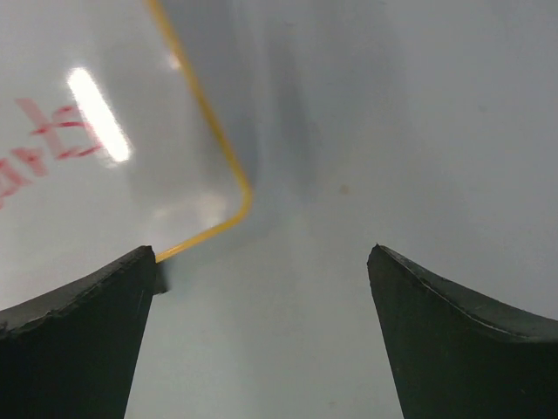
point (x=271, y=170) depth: 32.4 centimeters
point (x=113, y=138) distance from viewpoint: 24.5 centimeters
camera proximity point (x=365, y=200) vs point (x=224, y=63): Point (x=365, y=200)
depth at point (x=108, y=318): 10.2 centimeters
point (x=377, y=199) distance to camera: 30.3 centimeters
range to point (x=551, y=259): 27.1 centimeters
